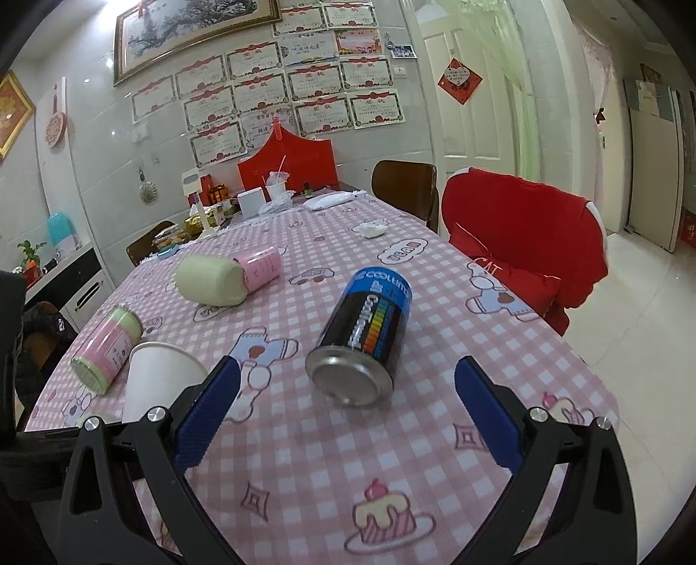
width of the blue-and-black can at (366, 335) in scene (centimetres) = 5.7
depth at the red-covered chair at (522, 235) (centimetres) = 43.3
